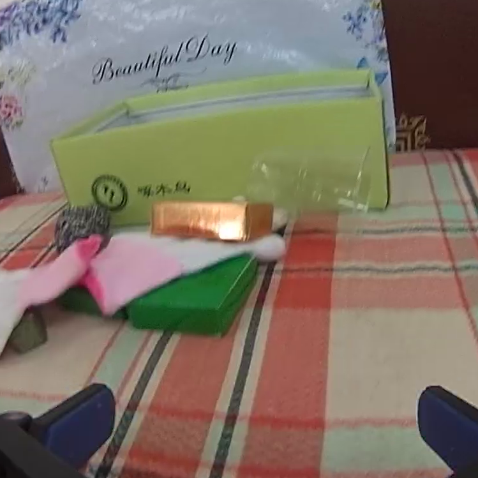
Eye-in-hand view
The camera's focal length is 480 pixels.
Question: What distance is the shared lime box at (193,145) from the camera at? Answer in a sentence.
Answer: I'd estimate 35.3 centimeters.

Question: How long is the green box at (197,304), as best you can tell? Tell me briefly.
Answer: Best guess, 7.0 centimeters.

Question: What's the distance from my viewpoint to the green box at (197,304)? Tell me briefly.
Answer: Depth: 25.7 centimeters.

